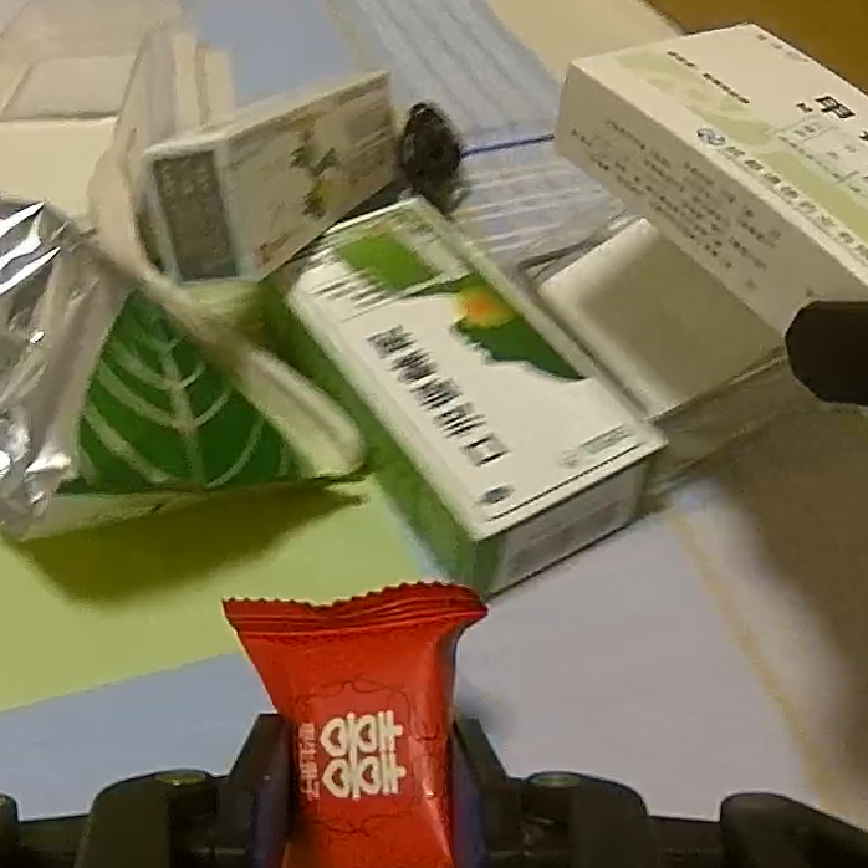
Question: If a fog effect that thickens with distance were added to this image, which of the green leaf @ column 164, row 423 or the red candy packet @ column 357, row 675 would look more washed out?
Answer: the green leaf

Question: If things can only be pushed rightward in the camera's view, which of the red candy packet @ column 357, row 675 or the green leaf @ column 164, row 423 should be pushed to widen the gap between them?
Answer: the red candy packet

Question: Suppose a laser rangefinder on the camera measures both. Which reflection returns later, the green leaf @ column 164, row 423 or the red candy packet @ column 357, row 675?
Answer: the green leaf

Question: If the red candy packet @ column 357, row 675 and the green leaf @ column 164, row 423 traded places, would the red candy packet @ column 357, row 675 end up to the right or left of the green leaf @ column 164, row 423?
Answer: left

